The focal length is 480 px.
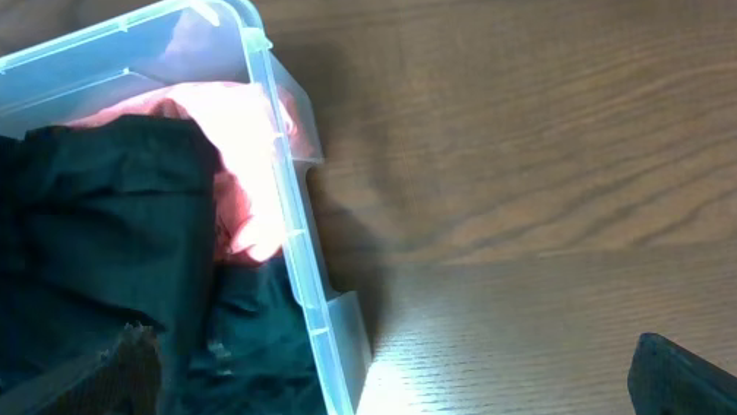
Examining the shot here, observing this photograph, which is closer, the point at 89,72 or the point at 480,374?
the point at 89,72

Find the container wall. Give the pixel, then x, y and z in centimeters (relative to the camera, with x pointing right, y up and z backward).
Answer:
[280,139], at (-4.5, 3.5, -24.5)

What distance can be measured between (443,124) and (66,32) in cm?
34.1

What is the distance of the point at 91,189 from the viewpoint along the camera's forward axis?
292 mm

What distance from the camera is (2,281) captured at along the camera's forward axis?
29.4 cm

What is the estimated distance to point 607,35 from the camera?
33.4 cm

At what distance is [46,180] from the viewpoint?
0.293 m

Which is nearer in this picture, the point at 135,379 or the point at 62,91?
the point at 135,379

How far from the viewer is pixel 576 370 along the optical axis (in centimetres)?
34.0

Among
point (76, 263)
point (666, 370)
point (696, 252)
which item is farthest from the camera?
point (696, 252)

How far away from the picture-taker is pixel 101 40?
261 mm

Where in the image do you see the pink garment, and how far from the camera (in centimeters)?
(247, 154), 30.5 centimeters

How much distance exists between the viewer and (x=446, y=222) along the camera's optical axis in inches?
14.12

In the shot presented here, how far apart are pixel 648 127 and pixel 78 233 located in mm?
382

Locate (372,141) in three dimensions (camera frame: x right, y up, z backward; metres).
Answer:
(0.003, 0.052, -0.370)

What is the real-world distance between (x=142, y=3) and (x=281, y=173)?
0.272m

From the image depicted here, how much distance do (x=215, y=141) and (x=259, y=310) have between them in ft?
0.366

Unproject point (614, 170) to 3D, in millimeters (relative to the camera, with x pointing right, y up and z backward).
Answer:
(179, 27, -333)

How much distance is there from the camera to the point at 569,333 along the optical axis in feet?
1.119
